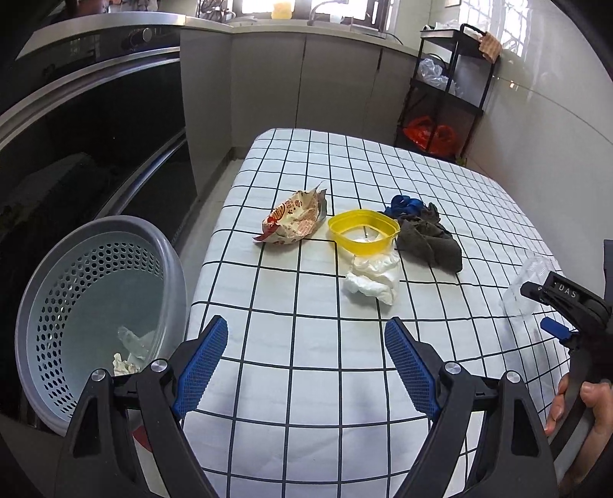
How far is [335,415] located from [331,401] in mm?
12

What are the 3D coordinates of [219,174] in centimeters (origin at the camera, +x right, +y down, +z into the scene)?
(-44.2, -41.6, 107.8)

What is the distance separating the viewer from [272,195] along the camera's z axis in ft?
1.022

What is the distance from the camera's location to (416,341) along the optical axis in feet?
0.291

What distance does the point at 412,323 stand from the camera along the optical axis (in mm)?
205

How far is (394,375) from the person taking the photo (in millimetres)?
171

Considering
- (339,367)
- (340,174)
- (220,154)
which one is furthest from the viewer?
(220,154)

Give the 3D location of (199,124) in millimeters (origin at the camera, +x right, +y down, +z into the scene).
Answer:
(-408, -499, 718)

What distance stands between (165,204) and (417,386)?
0.755 metres

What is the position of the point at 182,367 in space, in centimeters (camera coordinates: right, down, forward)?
(-4.5, 4.0, 7.0)

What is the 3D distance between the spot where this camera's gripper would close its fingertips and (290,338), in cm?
6.6

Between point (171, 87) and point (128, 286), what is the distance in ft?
1.890

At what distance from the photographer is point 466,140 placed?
28.40 inches

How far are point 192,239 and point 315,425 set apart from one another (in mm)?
826

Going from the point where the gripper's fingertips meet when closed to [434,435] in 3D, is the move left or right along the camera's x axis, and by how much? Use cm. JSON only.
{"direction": "right", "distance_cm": 3.4}

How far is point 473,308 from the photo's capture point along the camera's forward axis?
0.219 m

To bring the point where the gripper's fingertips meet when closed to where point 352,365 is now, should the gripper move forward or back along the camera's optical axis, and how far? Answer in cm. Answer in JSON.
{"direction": "forward", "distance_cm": 4.5}

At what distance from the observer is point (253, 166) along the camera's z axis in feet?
1.189

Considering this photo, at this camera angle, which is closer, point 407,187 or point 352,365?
point 352,365

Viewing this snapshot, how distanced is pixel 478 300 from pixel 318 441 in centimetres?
23.6

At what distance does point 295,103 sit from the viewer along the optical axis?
99.1 centimetres

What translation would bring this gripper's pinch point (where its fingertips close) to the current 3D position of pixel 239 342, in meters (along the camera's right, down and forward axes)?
(-0.055, 0.035, 0.047)

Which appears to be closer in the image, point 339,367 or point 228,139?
point 339,367

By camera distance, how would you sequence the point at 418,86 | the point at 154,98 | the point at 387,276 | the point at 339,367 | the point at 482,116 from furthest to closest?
the point at 418,86 → the point at 482,116 → the point at 154,98 → the point at 387,276 → the point at 339,367

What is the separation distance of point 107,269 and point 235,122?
42.78 inches

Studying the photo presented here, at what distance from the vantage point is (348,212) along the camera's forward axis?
0.911ft

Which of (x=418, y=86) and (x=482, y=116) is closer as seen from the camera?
(x=482, y=116)
